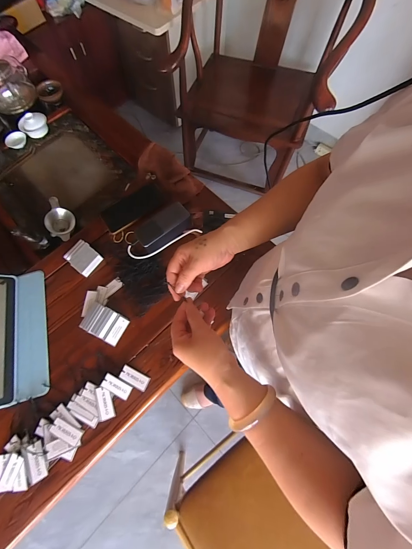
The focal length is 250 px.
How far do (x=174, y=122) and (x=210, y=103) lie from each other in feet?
2.184

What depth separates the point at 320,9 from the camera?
0.977 meters

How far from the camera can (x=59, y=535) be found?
114.6 centimetres

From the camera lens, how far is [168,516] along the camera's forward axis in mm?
717

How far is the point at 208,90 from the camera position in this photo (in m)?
1.125

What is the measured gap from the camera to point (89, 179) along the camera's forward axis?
2.356 feet

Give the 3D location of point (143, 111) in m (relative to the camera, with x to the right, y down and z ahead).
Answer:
(-0.438, -1.130, 1.597)

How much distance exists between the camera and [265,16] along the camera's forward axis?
1014 millimetres

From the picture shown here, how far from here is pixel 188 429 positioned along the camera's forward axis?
3.896 feet

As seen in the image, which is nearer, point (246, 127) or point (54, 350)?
point (54, 350)

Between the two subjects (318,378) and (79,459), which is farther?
(79,459)

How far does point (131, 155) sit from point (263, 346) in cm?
64.5

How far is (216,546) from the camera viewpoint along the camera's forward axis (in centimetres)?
70.0

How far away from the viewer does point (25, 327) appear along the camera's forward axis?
1.777 ft

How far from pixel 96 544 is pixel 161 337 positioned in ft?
3.722

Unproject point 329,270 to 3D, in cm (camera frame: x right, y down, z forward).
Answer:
(9.8, -0.6, 21.8)

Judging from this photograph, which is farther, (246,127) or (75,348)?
(246,127)

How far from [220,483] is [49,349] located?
0.574 m

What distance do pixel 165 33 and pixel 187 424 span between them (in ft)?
5.612

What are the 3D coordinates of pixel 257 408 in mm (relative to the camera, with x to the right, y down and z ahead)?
(56, 149, 318)

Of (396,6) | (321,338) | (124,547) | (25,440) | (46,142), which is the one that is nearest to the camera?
(321,338)

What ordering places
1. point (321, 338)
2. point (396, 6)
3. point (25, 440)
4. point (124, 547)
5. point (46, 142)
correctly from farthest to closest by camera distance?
point (124, 547) → point (396, 6) → point (46, 142) → point (25, 440) → point (321, 338)

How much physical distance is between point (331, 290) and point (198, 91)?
127.1cm
